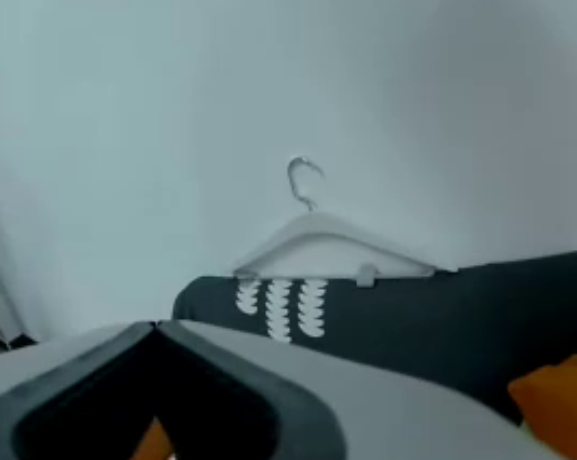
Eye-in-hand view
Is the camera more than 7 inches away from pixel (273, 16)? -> yes
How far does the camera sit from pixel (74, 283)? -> Roughly 91.8 centimetres.
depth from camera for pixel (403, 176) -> Looks like 49.4 centimetres.
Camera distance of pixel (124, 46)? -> Maybe 51.8 centimetres.
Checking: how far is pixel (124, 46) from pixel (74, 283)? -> They're about 78.1 centimetres apart.
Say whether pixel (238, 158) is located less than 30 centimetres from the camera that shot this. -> no
